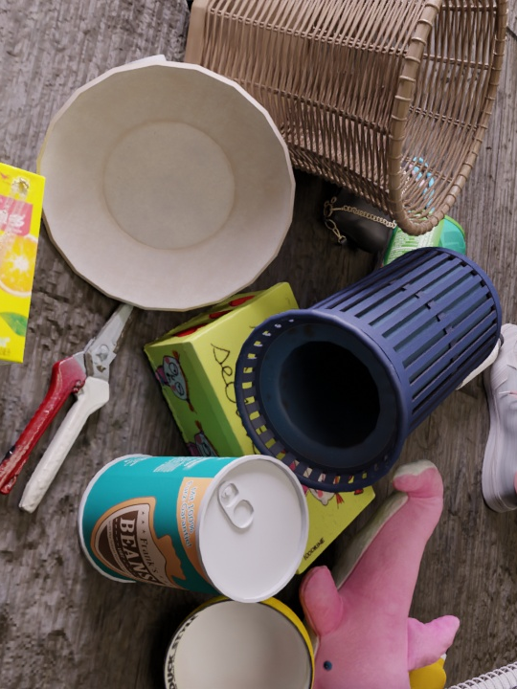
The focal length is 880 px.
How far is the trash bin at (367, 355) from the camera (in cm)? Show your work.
Opposite edges: (450, 250), (271, 457)
Real size ≈ 22.7 cm
Size in the image = sqrt((450 - 271)^2 + (457 - 250)^2) = 274 px
Depth = focal length * real size / size in the image = 880 * 22.7 / 274 = 72.9 cm
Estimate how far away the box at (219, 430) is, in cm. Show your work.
Opposite edges: (211, 306), (318, 557)
Real size ≈ 23.4 cm
Size in the image = sqrt((318 - 211)^2 + (557 - 306)^2) = 273 px
Depth = focal length * real size / size in the image = 880 * 23.4 / 273 = 75.4 cm
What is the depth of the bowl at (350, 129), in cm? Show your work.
Opposite edges: (267, 107), (410, 108)
Real size ≈ 14.0 cm
Size in the image = sqrt((410 - 267)^2 + (108 - 107)^2) = 143 px
Depth = focal length * real size / size in the image = 880 * 14.0 / 143 = 86.2 cm
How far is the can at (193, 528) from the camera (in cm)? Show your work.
Opposite edges: (80, 501), (307, 537)
Real size ≈ 17.0 cm
Size in the image = sqrt((307 - 80)^2 + (537 - 501)^2) = 230 px
Depth = focal length * real size / size in the image = 880 * 17.0 / 230 = 65.0 cm
